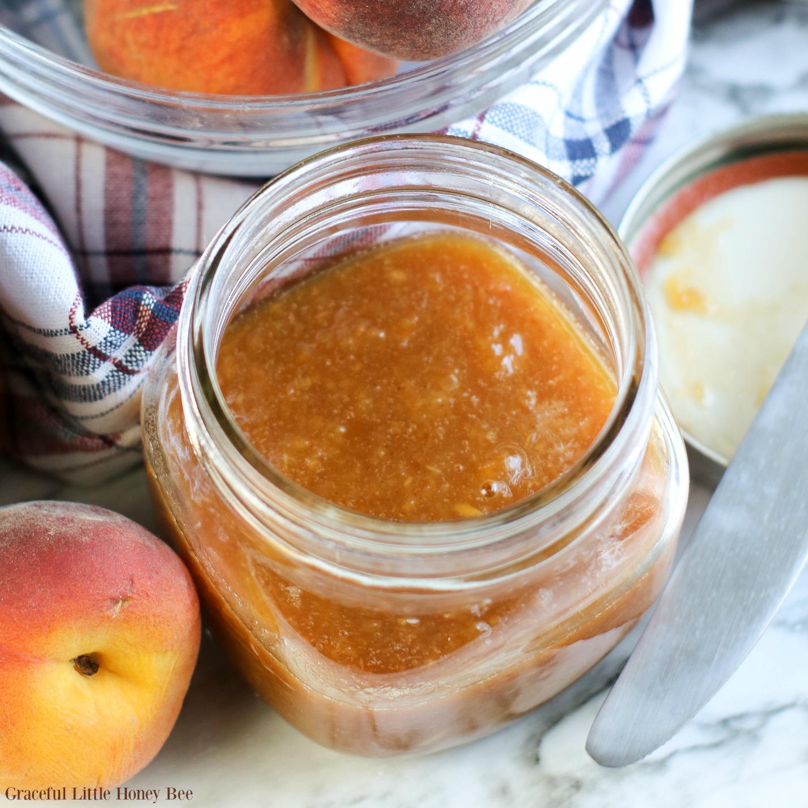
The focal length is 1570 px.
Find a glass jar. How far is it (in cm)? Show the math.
Position in the image: (409, 581)
Edges: (405, 135), (419, 751)
Apparent size = √((419 − 405)² + (751 − 135)²) = 616 px
True size ≈ 10.9 cm
Distance from the camera = focal length × true size ÷ apparent size = 1570 × 10.9 ÷ 616 = 27.8 cm
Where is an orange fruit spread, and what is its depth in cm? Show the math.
Position in the image: (417, 381)
Edges: (216, 371), (614, 388)
Apparent size = √((614 − 216)² + (388 − 371)²) = 398 px
True size ≈ 7.4 cm
Distance from the camera = focal length × true size ÷ apparent size = 1570 × 7.4 ÷ 398 = 29.2 cm
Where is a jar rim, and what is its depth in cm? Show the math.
Position in the image: (394, 528)
Edges: (181, 360), (656, 379)
Apparent size = √((656 − 181)² + (379 − 360)²) = 475 px
True size ≈ 7.8 cm
Distance from the camera = focal length × true size ÷ apparent size = 1570 × 7.8 ÷ 475 = 25.8 cm
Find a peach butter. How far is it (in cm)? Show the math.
Position in the image: (411, 478)
Edges: (351, 260), (472, 737)
Apparent size = √((472 − 351)² + (737 − 260)²) = 492 px
True size ≈ 8.9 cm
Distance from the camera = focal length × true size ÷ apparent size = 1570 × 8.9 ÷ 492 = 28.4 cm
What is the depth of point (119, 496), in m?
0.354
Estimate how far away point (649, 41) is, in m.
0.362
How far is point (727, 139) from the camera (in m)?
0.379
